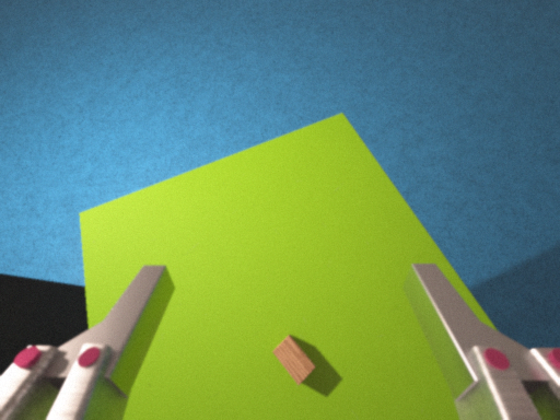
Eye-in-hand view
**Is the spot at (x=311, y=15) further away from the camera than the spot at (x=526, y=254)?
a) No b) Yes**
b

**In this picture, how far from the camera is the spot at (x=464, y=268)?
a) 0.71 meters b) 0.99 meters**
b

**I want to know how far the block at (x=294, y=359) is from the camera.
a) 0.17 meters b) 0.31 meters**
b

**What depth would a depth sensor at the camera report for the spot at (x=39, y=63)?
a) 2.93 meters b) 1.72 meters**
b

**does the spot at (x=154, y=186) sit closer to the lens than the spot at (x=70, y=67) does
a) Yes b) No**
a

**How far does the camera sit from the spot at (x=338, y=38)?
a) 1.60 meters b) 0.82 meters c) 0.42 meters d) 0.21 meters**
a

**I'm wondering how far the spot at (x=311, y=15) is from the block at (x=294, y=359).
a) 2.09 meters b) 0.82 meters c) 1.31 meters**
a

